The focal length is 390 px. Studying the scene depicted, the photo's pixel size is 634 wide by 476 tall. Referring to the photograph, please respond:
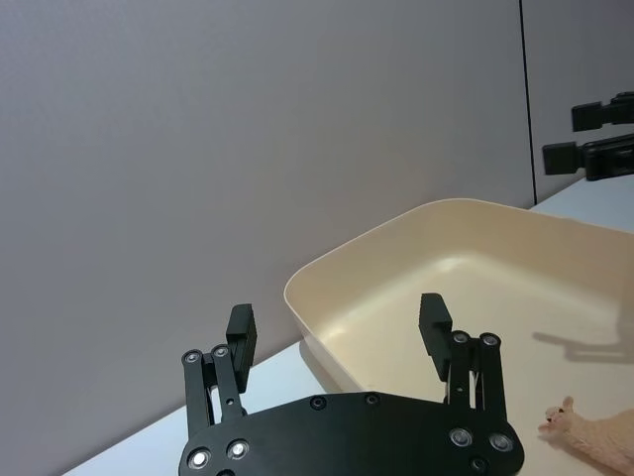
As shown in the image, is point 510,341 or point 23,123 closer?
point 23,123

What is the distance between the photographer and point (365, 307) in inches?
16.37

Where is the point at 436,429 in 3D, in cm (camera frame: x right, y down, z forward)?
(3.4, 5.4, 11.0)

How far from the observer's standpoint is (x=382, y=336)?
0.373m

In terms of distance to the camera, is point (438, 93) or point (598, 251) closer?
point (598, 251)

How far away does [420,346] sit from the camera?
13.86 inches

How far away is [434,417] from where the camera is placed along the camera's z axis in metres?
0.114

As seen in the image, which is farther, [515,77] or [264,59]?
[515,77]

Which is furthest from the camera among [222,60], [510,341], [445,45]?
[445,45]

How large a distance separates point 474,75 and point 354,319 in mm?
309

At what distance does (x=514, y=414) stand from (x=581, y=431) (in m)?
0.043

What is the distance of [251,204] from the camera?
362mm

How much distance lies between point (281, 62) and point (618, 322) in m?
0.364

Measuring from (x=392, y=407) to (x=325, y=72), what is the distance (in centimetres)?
31.5

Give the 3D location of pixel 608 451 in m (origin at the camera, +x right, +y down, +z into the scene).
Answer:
(0.176, 0.127, 0.232)

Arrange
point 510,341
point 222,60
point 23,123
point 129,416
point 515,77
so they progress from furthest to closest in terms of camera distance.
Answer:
point 515,77, point 129,416, point 510,341, point 222,60, point 23,123

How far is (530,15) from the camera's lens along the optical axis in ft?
1.507

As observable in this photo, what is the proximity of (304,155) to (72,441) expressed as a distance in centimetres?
33.6

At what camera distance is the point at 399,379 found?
322 mm

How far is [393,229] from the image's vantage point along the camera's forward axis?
17.21 inches

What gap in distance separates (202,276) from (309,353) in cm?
13.5

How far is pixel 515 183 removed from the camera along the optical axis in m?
0.540

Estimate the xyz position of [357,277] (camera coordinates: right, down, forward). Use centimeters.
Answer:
(4.5, 4.1, 42.8)
